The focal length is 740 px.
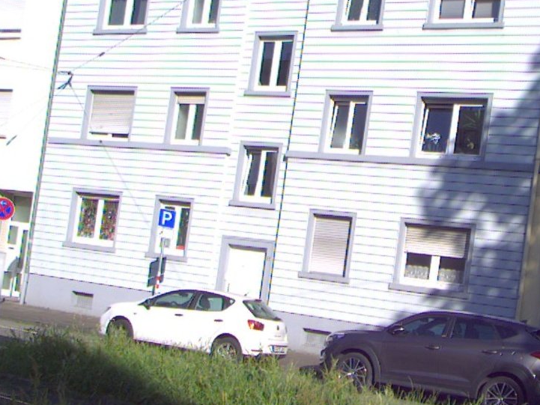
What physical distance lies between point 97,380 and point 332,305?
976 cm

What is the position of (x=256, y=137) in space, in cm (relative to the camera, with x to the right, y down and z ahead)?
(-30, -162, 1996)

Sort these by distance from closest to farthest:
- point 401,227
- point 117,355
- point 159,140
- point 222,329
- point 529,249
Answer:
point 117,355 < point 222,329 < point 529,249 < point 401,227 < point 159,140

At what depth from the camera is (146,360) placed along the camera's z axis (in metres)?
8.91

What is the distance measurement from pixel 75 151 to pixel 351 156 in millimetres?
8816

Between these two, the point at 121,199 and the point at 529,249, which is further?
the point at 121,199

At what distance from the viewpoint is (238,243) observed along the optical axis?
775 inches

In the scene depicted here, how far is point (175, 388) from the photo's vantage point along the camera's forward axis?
8.28 metres

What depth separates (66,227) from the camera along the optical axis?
2254 cm

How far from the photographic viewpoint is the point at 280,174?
63.6 ft

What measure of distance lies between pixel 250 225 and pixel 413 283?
4700 mm

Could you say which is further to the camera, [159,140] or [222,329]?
[159,140]

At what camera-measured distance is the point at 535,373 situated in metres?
11.2

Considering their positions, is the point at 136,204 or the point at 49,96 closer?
the point at 136,204

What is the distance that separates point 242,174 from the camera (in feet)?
66.0

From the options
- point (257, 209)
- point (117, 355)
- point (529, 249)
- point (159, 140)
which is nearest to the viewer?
point (117, 355)

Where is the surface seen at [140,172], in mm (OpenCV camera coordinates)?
(-3514, -755, 21511)

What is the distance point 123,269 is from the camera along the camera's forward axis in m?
21.2

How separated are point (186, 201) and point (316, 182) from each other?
3.90 meters

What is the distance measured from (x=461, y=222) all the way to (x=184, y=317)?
21.6ft

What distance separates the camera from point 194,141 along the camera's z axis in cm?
2099

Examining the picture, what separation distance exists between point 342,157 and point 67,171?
8827 millimetres

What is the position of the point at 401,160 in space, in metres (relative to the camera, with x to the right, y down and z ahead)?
(3.14, -0.97, 17.61)
